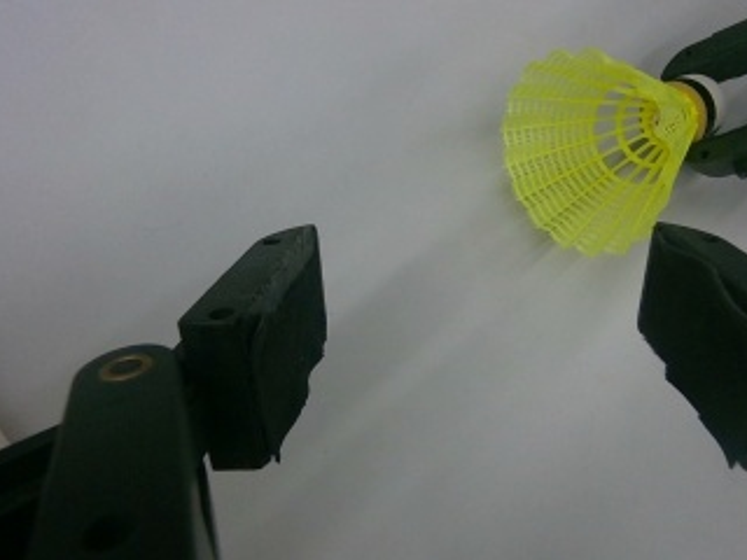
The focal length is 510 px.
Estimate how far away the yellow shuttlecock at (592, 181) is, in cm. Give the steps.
True span ≈ 6.2 cm
Edge pixels: (576, 246), (624, 63)
Apparent span = √((624 − 576)² + (246 − 63)²) = 189 px
Distance = focal length × true span ÷ apparent span = 510 × 6.2 ÷ 189 = 16.7 cm
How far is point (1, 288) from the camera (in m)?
0.164
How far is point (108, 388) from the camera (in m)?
0.067
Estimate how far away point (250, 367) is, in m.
0.073
